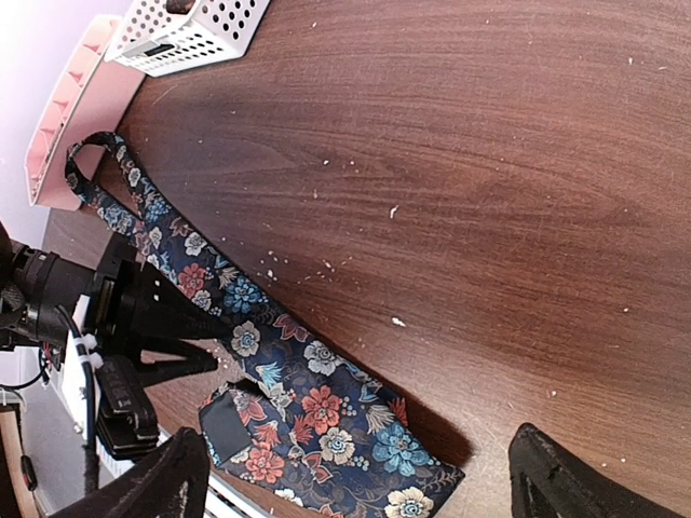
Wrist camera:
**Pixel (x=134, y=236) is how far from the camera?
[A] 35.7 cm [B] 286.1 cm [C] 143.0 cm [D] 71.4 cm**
A

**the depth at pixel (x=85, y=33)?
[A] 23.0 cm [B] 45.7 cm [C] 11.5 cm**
B

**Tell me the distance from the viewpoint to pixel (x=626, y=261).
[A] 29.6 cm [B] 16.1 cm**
B

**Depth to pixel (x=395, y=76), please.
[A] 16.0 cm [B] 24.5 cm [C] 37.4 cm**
B

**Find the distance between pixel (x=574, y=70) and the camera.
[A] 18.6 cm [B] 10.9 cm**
A

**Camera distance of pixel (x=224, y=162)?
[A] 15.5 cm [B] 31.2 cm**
B

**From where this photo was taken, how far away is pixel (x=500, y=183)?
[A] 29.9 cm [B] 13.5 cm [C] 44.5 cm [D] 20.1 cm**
D

